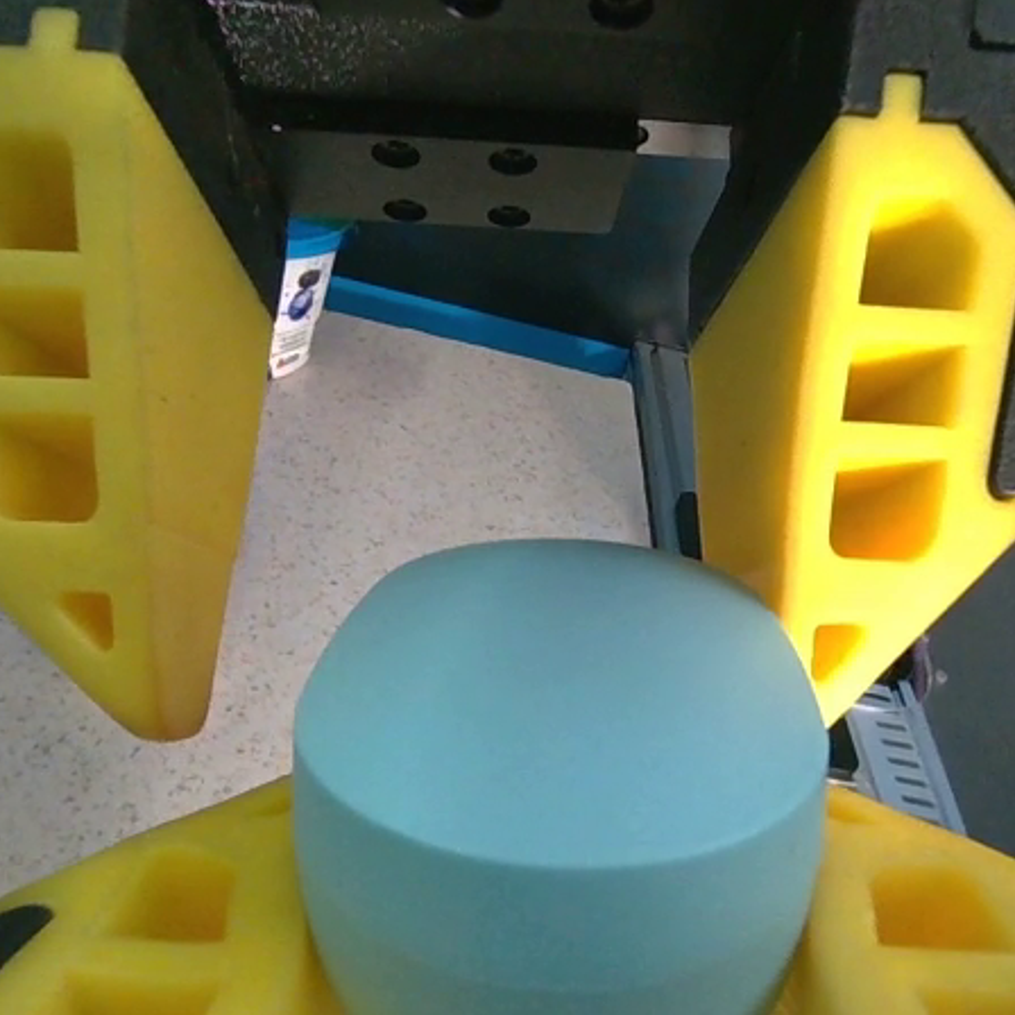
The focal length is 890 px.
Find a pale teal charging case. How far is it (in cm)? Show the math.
Position in the image: (560, 775)
Edge pixels: (295, 794), (823, 794)
Apparent size = 823 − 295 = 528 px
Real size ≈ 3.5 cm
Distance = focal length × real size ÷ apparent size = 890 × 3.5 ÷ 528 = 5.9 cm
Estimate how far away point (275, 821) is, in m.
0.07
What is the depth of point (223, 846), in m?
0.07
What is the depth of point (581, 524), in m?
0.51
